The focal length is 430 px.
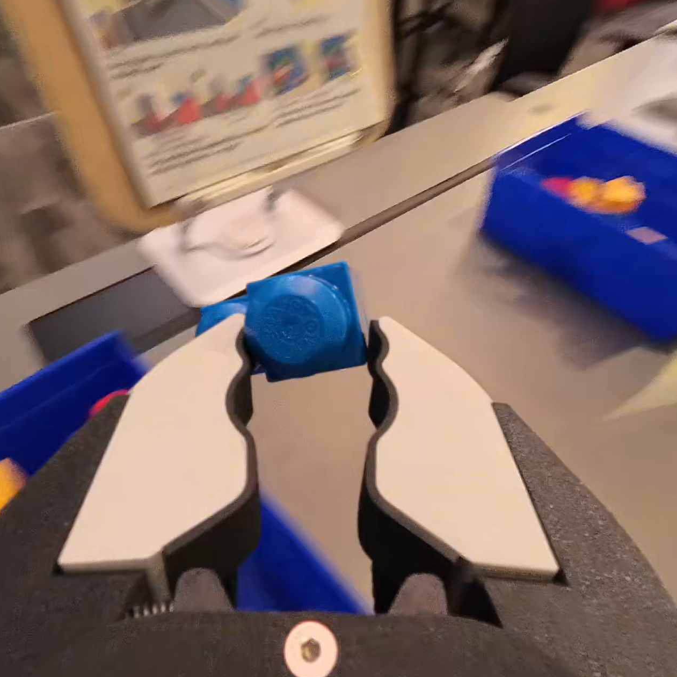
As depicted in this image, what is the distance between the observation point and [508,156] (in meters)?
0.570

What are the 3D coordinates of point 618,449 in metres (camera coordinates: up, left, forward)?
(-0.105, -0.261, 0.421)

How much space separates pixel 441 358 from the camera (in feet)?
0.360

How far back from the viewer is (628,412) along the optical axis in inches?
17.64

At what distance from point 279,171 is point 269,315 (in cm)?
36.4

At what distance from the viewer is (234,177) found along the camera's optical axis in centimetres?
41.1

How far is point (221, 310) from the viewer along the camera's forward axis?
13.7 cm

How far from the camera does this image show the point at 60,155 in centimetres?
202.9

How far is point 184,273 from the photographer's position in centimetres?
52.2

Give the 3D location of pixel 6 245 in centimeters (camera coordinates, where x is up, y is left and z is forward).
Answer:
(35.5, 128.5, 160.1)

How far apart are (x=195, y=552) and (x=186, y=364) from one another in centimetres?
4.8

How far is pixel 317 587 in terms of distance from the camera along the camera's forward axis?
0.259 m

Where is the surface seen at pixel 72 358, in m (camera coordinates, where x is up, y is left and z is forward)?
(-0.015, 0.203, 0.316)

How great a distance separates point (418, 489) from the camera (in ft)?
0.242

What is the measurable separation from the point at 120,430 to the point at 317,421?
33.8 centimetres
